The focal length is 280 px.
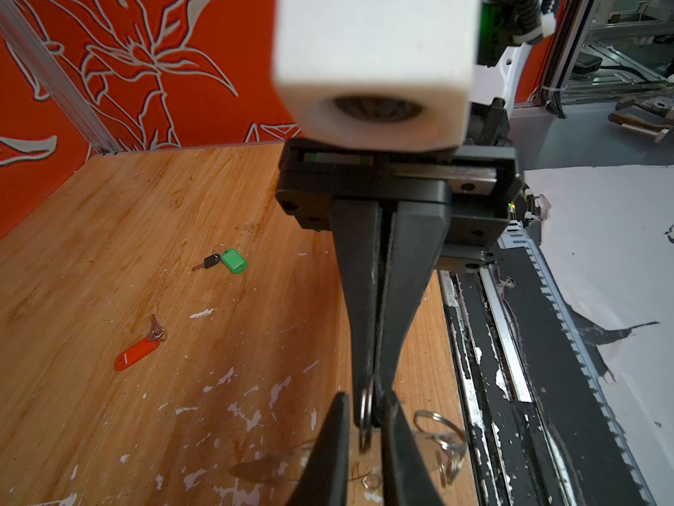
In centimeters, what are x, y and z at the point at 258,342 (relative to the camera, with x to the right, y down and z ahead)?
(-8.6, 9.4, 33.5)

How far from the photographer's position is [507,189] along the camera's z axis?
109 millimetres

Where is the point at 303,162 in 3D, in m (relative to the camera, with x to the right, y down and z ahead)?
(-0.013, -0.034, 0.115)

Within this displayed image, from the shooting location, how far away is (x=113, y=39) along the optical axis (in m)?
0.596

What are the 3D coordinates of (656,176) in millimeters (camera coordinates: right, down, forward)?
(496, -110, 391)

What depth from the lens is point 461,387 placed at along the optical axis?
272 millimetres

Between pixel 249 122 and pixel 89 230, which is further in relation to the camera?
pixel 249 122

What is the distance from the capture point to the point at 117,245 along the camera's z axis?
482 millimetres

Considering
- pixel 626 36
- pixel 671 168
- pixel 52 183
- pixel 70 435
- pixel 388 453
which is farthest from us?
pixel 626 36

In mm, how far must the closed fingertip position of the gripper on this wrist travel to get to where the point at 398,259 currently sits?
49

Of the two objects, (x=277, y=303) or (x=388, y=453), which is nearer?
(x=388, y=453)

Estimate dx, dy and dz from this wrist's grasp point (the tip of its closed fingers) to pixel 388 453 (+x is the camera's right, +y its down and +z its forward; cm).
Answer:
(0.4, -0.2, -2.6)

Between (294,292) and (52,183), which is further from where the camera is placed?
(52,183)

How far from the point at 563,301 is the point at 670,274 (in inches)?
5.39

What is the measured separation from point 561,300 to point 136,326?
508mm

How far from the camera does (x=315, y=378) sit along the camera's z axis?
0.977 feet

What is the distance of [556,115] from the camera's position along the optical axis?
1.741 feet

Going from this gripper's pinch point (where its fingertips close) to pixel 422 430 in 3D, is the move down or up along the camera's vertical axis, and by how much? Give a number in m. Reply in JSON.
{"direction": "down", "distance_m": 0.101}

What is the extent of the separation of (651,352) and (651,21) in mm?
1069

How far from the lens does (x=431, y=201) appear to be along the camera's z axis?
0.336ft

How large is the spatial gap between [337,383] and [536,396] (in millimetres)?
189

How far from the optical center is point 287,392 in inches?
11.61

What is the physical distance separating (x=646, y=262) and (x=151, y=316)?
0.616 meters

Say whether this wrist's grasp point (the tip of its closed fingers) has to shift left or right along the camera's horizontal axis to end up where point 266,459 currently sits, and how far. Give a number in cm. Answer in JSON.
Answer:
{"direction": "left", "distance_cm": 7.0}

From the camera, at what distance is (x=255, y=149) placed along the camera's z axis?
612mm

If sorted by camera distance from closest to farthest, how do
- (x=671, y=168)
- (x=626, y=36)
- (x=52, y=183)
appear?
(x=671, y=168)
(x=52, y=183)
(x=626, y=36)

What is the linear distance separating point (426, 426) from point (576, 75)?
0.813 metres
